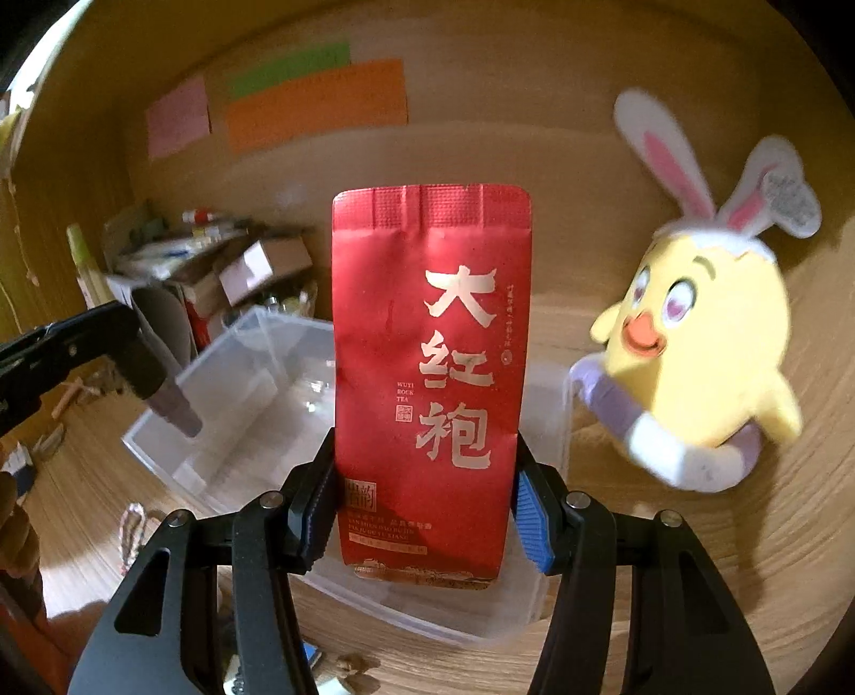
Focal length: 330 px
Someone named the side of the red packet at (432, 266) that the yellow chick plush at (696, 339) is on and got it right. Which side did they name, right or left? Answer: right
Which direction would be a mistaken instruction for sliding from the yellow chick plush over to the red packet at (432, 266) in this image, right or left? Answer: right
